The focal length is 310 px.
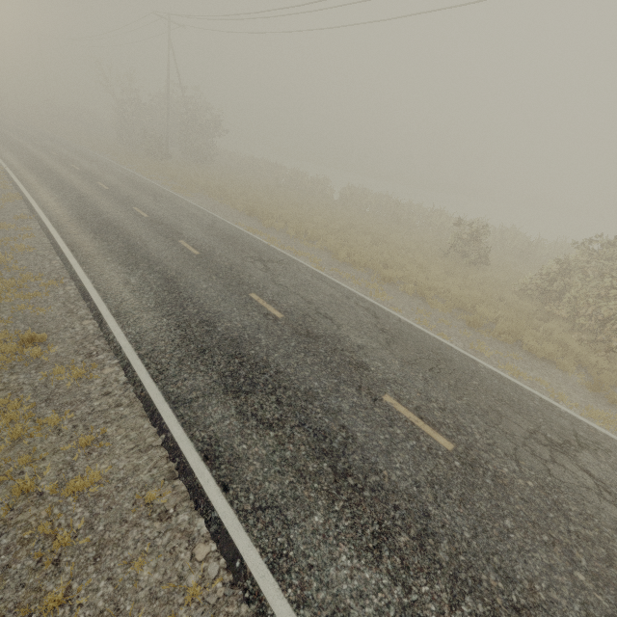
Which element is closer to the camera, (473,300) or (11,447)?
(11,447)

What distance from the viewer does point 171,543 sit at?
387 cm

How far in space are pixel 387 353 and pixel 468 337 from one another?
3633mm

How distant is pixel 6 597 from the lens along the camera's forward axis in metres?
3.25

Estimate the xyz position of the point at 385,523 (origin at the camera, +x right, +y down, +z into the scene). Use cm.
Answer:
(106, 296, 426)

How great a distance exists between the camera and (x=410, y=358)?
780 centimetres

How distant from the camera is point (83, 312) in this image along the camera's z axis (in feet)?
25.1

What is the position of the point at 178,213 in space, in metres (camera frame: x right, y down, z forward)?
(-6.57, -4.81, 15.64)

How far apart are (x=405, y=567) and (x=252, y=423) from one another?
9.62ft

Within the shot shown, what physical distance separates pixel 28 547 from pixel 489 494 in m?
6.26

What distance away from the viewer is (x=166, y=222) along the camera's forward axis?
14.0 m

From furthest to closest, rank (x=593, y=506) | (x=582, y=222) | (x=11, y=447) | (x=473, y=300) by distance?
1. (x=582, y=222)
2. (x=473, y=300)
3. (x=593, y=506)
4. (x=11, y=447)

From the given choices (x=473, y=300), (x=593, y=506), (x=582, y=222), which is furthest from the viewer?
(x=582, y=222)

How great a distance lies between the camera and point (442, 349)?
854cm

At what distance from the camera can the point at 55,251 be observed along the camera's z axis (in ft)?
33.7

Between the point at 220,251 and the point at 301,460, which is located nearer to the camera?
the point at 301,460

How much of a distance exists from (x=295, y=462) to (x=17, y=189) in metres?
19.6

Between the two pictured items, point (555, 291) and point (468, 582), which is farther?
point (555, 291)

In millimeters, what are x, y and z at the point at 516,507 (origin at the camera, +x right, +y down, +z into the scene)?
(3183, 3050, 4727)

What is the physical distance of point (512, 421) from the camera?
6.40 m

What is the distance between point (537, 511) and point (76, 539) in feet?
21.0
